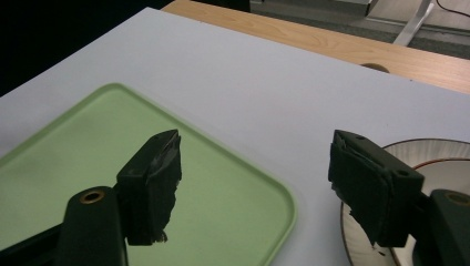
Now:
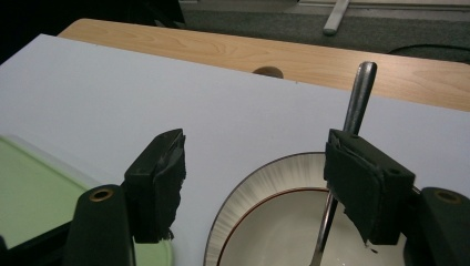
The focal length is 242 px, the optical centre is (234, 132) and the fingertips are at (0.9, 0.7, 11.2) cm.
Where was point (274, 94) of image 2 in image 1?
[387, 87]
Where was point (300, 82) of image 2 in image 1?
[415, 80]
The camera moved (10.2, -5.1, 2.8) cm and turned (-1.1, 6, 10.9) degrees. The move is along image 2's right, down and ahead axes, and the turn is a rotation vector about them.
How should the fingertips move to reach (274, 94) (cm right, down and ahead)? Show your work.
In image 1: (387, 87)
Lens distortion: small
Without the rotation = (387, 87) rotated by (1.1, -6, -10.9) degrees = (344, 60)
Parallax in x = 344 - 274 = 70 px
Pixels from centre = 344 - 234 = 110 px
Depth = (focal length * move right - pixels from centre * move ahead) / parallax = (242 * 10.2 - 110 * 2.8) / 70 = (2468.4 - 308) / 70 = 2160.4 / 70 = 30.9 cm
Right of the camera = (x - centre x) * depth / focal length = (274 - 234) * 30.9 / 242 = 5.1 cm
Down from the camera = (y - centre y) * depth / focal length = (94 - 132) * 30.9 / 242 = -4.9 cm
Offset = (right, down, depth) - fingertips = (5.1, -4.9, 30.9) - (0.9, 0.7, 11.2) = (4.2, -5.6, 19.7) cm
Between the fingers? no
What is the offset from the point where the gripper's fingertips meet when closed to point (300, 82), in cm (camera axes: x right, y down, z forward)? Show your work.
In image 1: (415, 80)
Lens distortion: small
Without the rotation = (415, 80) rotated by (1.1, -6, -10.9) degrees = (367, 50)
Parallax in x = 367 - 300 = 67 px
Pixels from centre = 367 - 234 = 133 px
Depth = (focal length * move right - pixels from centre * move ahead) / parallax = (242 * 10.2 - 133 * 2.8) / 67 = (2468.4 - 372.4) / 67 = 2096 / 67 = 31.3 cm
Right of the camera = (x - centre x) * depth / focal length = (300 - 234) * 31.3 / 242 = 8.5 cm
Down from the camera = (y - centre y) * depth / focal length = (82 - 132) * 31.3 / 242 = -6.5 cm
Offset = (right, down, depth) - fingertips = (8.5, -6.5, 31.3) - (0.9, 0.7, 11.2) = (7.6, -7.2, 20.1) cm
Between the fingers? no
